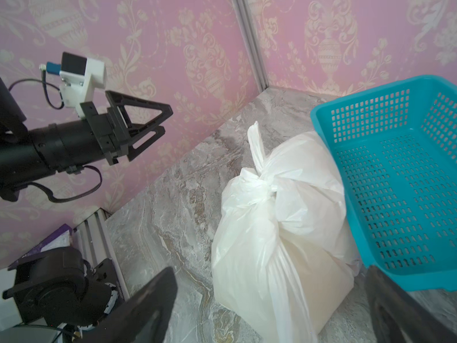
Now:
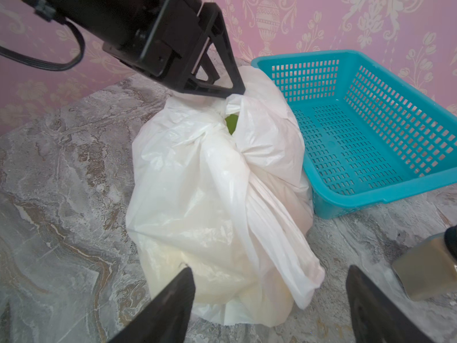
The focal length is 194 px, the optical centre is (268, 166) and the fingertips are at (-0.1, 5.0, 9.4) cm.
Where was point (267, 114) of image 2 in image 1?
[299, 195]
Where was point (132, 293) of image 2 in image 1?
[222, 316]
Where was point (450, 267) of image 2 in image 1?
out of view
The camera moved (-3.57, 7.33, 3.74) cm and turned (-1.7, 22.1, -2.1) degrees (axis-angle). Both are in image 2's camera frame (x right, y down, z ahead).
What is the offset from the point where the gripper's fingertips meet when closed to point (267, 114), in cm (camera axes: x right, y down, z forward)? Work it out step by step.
Same point in image 1: (299, 195)
Lens distortion: small
With the camera's turn undone = (299, 195) rotated by (1.7, -22.1, 2.1) degrees = (222, 189)
Parallax in y = 189 - 114 = 75 px
Pixels from centre = 189 - 166 = 23 px
Depth = (focal length * move down - pixels from centre * move ahead) / parallax = (194 * 7.33 - 23 * 3.74) / 75 = (1422.02 - 86.02) / 75 = 1336 / 75 = 17.8 cm
Right of the camera: about -0.1 cm
Down from the camera: about -4.4 cm
From the fingertips = (right, down, depth) - fingertips = (-0.1, -4.4, 17.8) - (-0.1, 5.0, 9.4) = (0.0, -9.4, 8.4) cm
Between the fingers? no
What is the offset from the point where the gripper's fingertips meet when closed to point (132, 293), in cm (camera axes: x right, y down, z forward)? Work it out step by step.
Same point in image 1: (222, 316)
Lens distortion: small, but non-square pixels can throw off triangulation
Depth: about 22.6 cm
Right of the camera: about -15.9 cm
Down from the camera: about 13.8 cm
From the fingertips = (right, down, depth) - fingertips = (-15.9, 13.8, 22.6) - (-0.1, 5.0, 9.4) = (-15.8, 8.8, 13.2) cm
Between the fingers? no
